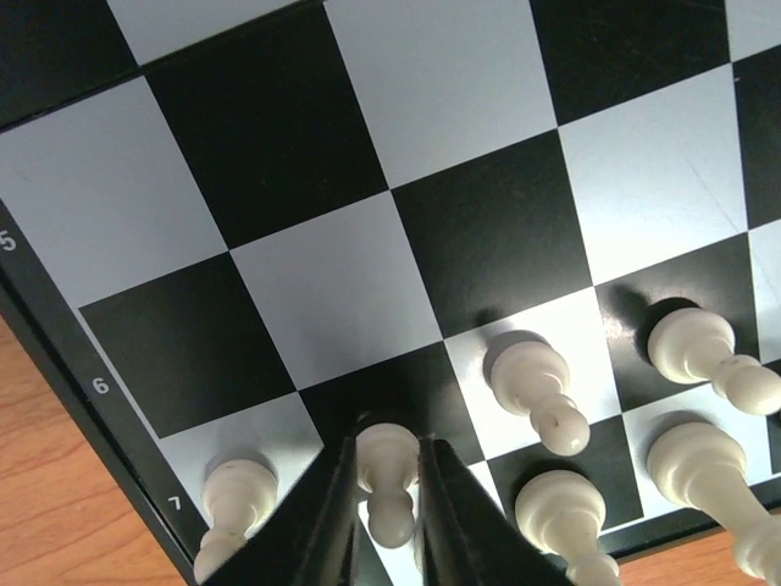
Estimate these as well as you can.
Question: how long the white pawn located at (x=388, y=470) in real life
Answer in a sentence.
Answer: I'd say 0.024 meters.

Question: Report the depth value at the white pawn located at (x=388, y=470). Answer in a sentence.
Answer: That's 0.090 meters.

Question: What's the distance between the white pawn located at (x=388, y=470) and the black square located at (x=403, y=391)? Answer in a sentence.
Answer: That's roughly 0.016 meters.

